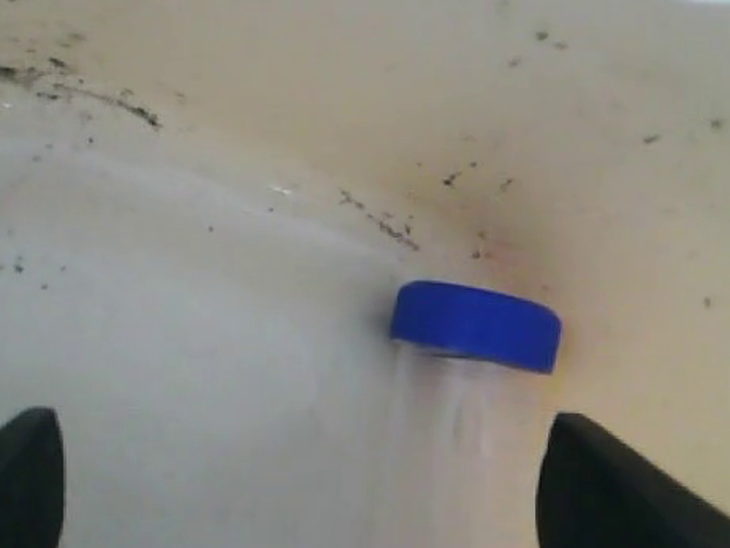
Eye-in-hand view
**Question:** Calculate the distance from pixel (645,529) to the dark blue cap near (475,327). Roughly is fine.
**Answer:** roughly 66 mm

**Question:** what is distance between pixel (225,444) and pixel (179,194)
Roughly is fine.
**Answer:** Roughly 52 mm in a straight line.

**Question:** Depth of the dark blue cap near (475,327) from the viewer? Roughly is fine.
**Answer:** Roughly 156 mm from the viewpoint.

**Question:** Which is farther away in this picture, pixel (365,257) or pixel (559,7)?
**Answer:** Pixel (365,257) lies farther out.

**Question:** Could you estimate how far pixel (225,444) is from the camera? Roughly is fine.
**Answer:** Somewhere near 157 mm.

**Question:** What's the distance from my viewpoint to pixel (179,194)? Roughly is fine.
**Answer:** It's about 160 mm away.

